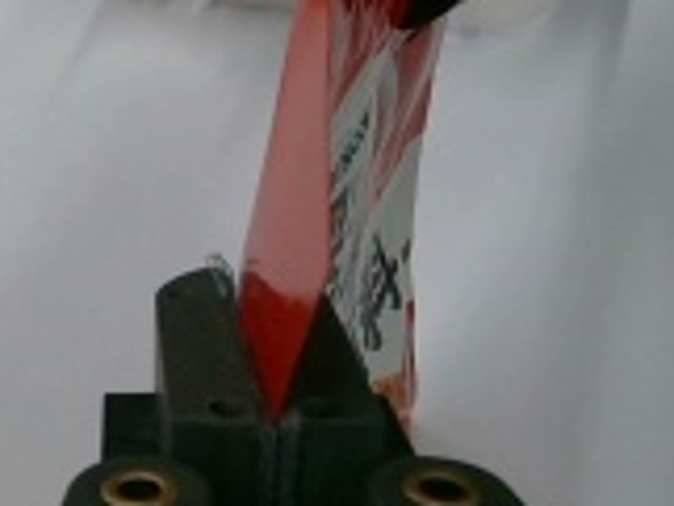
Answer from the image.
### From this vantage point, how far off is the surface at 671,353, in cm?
Roughly 32.2 cm from the viewpoint.

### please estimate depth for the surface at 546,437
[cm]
30.3 cm, roughly.

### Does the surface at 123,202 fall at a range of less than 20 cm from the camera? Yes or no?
No.

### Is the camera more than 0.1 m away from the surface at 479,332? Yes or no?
Yes.

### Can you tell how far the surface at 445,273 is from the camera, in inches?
13.5 in, roughly.

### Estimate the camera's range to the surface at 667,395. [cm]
That's 31.3 cm.

